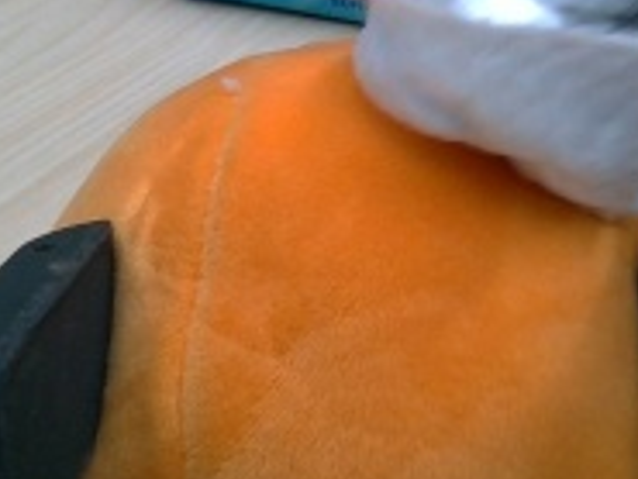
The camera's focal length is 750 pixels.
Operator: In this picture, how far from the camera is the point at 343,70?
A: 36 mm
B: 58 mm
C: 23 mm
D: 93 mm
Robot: D
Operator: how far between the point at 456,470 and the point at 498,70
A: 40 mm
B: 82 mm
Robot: A
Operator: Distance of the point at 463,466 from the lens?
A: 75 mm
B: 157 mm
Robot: A
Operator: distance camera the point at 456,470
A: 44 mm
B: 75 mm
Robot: B
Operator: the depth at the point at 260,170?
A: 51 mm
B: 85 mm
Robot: B
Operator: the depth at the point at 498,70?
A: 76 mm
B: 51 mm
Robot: A
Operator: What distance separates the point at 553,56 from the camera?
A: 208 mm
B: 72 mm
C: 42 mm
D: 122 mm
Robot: B
